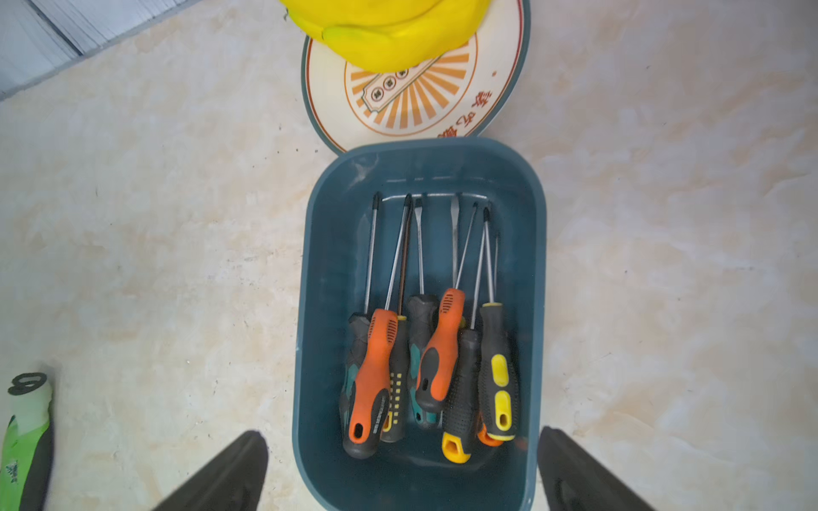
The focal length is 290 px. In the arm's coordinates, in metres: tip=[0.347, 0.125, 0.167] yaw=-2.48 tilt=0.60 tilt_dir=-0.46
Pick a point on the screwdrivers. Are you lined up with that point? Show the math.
Screwdrivers: at (442, 349)
Where the gripper would land if it went straight down: (450, 356)
Error right in the image ≈ -0.006 m
Error up in the image ≈ 0.004 m
Image right, in the arm's axes = (cos(yaw), sin(yaw)) = (cos(-2.48), sin(-2.48)) = (-0.789, -0.614)
Image up, in the arm's axes = (-sin(yaw), cos(yaw)) = (0.614, -0.789)
Move = error right * image right + error up * image up = -0.006 * (-0.789, -0.614) + 0.004 * (0.614, -0.789) = (0.007, 0.001) m
Target = tip + move = (0.347, 0.125) + (0.007, 0.001) = (0.354, 0.126) m
Length of the move = sqrt(0.007^2 + 0.001^2) = 0.007 m
Lined up (within 0.02 m)? 0.007 < 0.02, so yes
